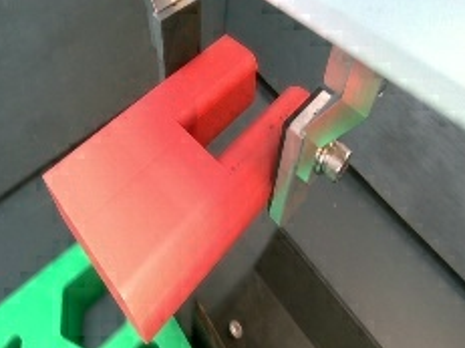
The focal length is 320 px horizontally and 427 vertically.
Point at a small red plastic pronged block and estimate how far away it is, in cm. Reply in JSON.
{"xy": [151, 210], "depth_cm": 11.8}
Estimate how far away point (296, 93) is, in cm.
14.9
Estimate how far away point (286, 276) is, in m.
0.283
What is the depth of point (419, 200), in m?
0.318
